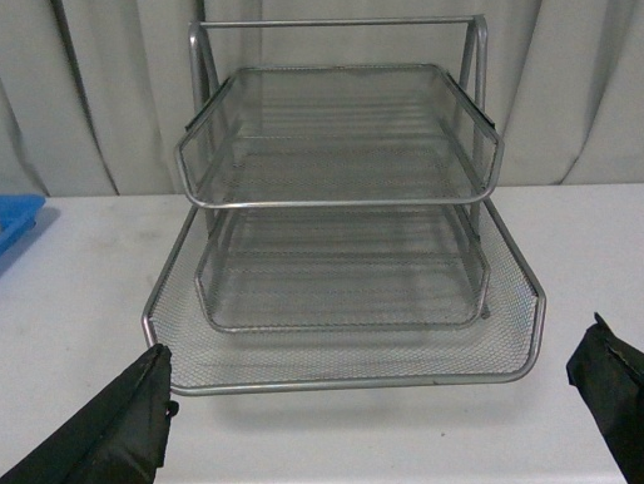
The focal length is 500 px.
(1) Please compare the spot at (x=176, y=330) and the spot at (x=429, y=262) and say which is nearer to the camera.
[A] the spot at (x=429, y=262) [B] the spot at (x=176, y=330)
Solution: B
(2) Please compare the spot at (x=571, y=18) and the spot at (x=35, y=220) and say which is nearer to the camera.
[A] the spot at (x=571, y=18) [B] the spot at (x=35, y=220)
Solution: A
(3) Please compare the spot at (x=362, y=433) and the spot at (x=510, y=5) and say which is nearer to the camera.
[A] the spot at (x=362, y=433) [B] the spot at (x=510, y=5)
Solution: A
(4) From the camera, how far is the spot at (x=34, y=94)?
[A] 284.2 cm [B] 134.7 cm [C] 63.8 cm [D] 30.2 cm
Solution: C
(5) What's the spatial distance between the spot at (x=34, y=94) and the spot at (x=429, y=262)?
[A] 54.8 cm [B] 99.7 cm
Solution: A
